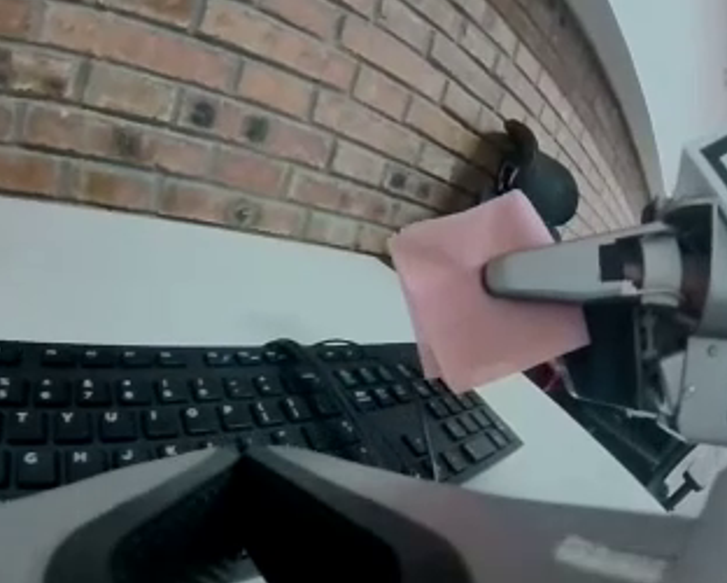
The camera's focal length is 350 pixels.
**Question:** Give the depth of point [71, 187] relative to the camera. In centimetres, please.
**Answer:** 31

**Question:** What's the depth of point [1, 404] in this frame in centimetres?
**Answer:** 9

**Question:** closer to camera: point [362, 460] or point [108, 45]?
**Answer:** point [362, 460]

**Question:** Estimate how far from the lens point [527, 187] is. In centimetres, please.
**Answer:** 68

**Question:** Tell me how far into the scene point [485, 315] sits, measured from the camera. In centimetres, please.
**Answer:** 22

**Question:** Tell me how far it is between point [362, 460] and point [527, 187]. In centimetres, please.
**Answer:** 66

**Question:** Find the distance between point [99, 59] and the camera. In centimetres, please.
**Answer:** 27

